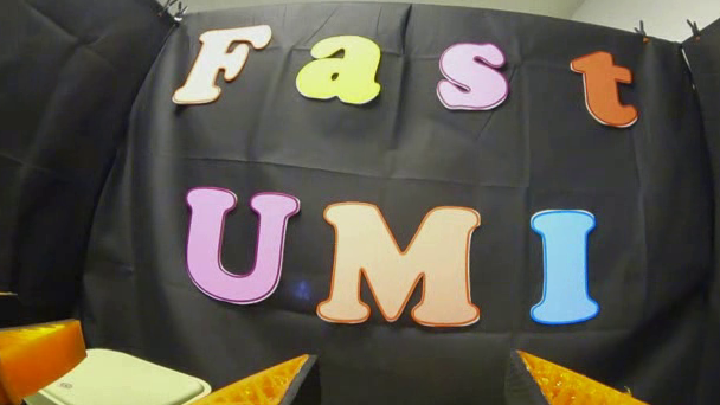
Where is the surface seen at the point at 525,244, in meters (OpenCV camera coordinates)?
(0.381, 0.109, 0.841)

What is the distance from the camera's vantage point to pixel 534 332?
2.525ft

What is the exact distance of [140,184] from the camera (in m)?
0.986

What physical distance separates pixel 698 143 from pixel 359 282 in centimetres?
111.3

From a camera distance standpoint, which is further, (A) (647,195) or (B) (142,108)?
(B) (142,108)

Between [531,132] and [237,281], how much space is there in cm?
85.8

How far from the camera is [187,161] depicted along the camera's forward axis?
3.281 ft

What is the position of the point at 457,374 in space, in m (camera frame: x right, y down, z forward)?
(0.207, 0.431, 0.764)

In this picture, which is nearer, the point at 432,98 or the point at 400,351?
the point at 400,351

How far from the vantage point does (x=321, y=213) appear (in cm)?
92.2

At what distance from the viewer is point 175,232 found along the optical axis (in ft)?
3.062

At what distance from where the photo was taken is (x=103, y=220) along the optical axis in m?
0.977

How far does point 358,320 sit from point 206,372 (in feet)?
1.408

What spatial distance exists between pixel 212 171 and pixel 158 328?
19.45 inches

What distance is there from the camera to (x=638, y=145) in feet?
2.921

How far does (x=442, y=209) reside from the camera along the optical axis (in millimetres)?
894
